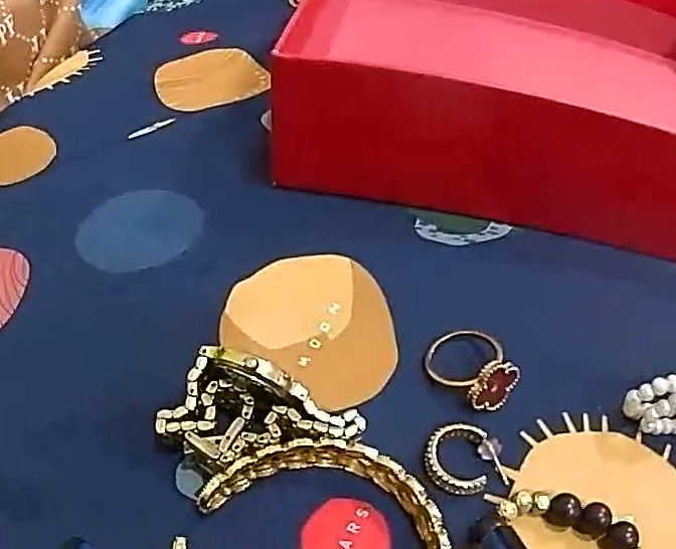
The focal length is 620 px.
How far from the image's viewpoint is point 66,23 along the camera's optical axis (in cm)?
29.3

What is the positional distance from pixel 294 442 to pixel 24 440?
0.216ft

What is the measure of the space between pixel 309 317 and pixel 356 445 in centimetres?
4.1

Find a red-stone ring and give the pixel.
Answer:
[474,371]

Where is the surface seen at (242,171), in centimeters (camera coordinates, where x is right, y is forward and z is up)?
(-3.3, 21.5, 3.7)

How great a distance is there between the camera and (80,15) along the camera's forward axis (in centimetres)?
31.2

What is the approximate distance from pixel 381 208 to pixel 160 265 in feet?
0.241

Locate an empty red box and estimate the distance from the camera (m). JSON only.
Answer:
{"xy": [564, 125], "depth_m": 0.174}

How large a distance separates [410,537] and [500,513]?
0.022m

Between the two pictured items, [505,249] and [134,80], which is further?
[134,80]

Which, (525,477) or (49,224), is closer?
(525,477)

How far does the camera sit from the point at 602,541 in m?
0.125

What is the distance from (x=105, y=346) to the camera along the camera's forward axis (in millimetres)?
154

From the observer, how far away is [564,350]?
0.167m

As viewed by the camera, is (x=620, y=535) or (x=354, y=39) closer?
(x=620, y=535)

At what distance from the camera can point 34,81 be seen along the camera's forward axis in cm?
27.9

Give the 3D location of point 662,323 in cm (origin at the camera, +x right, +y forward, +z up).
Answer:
(10.3, 17.7, -1.2)

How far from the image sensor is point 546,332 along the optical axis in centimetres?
17.1

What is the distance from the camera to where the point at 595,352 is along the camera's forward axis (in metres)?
0.167

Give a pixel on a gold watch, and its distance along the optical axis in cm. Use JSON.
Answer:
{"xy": [242, 406], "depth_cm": 13.4}
